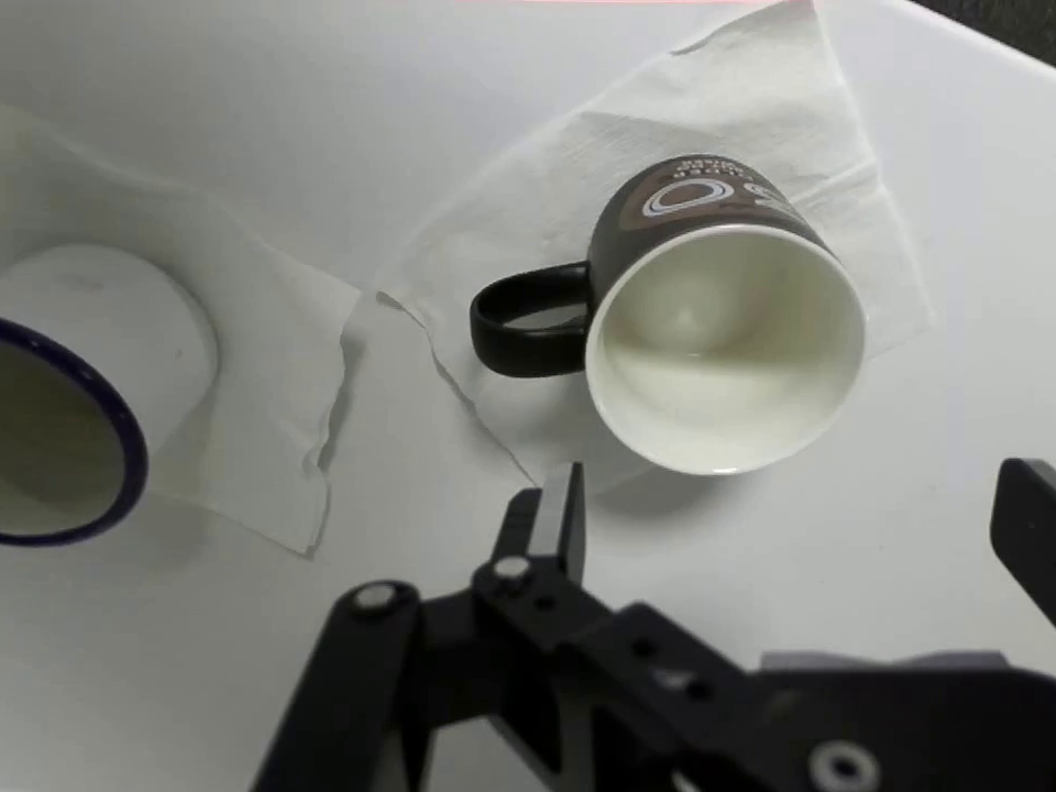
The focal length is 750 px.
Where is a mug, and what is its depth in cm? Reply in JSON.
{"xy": [704, 205], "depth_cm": 23.2}
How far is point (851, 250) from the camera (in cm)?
31.5
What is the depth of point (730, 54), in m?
0.273
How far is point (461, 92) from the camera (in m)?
0.275
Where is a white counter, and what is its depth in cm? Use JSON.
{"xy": [1045, 385], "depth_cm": 35.8}
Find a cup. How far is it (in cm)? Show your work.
Location: (110, 320)
Opposite edges: (80, 245), (80, 539)
Size in the image = 539 - 245 = 294 px
True size: about 11.1 cm
Distance from the camera = focal length * true size / size in the image = 750 * 11.1 / 294 = 28.3 cm
